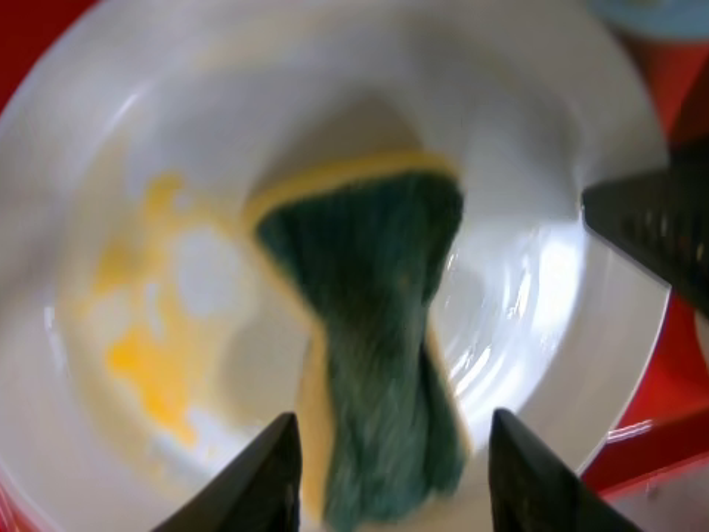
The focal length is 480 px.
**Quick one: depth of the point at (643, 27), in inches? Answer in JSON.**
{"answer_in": 5.3}

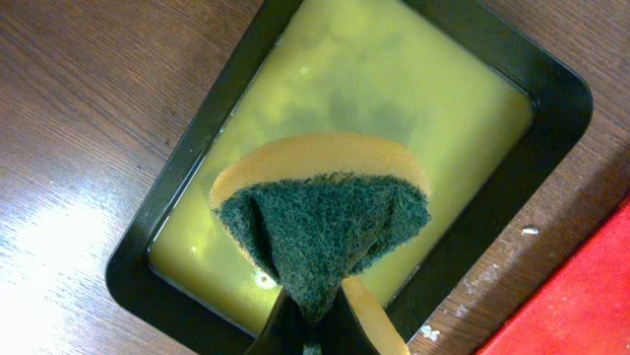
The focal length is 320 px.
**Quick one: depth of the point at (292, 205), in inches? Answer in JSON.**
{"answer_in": 2.8}

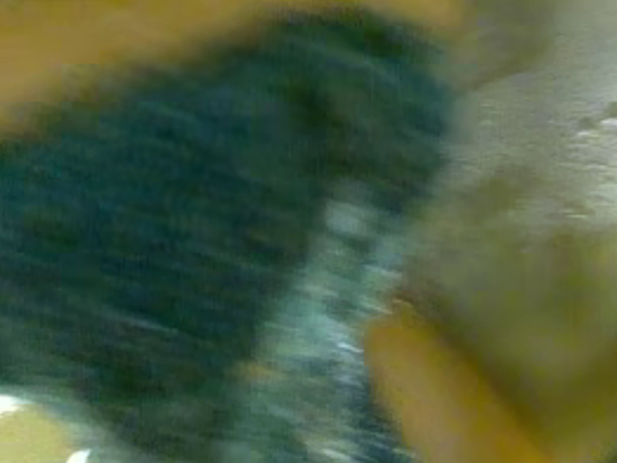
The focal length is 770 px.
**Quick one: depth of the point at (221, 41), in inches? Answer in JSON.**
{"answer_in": 2.4}

